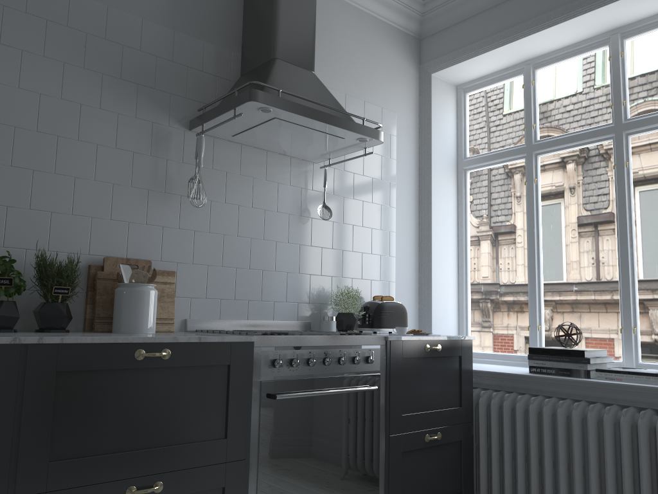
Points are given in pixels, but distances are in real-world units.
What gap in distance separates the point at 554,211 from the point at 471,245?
0.65m

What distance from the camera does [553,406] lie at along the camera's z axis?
2.95 metres

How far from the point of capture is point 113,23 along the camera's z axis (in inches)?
105

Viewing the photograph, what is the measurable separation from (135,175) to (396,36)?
88.1 inches

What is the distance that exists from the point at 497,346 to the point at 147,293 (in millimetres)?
2442

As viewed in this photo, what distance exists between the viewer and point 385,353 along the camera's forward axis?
2.80 meters

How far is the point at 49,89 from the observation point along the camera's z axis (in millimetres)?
2451

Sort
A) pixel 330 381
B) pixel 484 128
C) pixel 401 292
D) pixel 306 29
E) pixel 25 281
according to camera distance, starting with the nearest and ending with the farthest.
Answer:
pixel 25 281 < pixel 330 381 < pixel 306 29 < pixel 401 292 < pixel 484 128

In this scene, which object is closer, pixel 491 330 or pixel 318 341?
pixel 318 341

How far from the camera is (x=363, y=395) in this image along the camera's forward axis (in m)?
2.68

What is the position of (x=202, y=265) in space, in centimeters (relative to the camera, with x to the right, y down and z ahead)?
(-63, 9, 287)

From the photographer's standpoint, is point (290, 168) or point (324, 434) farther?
point (290, 168)

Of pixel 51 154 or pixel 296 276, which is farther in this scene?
pixel 296 276

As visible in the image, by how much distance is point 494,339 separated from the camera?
3869 mm

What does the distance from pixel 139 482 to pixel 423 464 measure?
1515 mm

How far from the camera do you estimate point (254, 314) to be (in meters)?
3.04

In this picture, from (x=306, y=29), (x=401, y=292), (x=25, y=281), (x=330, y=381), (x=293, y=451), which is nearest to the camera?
(x=25, y=281)

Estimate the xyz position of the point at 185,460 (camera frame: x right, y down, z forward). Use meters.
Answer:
(-0.52, 0.77, 2.07)

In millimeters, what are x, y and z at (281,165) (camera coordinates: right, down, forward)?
(-269, -463, 3243)

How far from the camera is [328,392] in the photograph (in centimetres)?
249

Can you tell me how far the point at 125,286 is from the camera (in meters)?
2.37

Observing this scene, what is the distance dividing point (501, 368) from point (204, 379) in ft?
6.77

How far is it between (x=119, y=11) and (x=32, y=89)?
23.0 inches
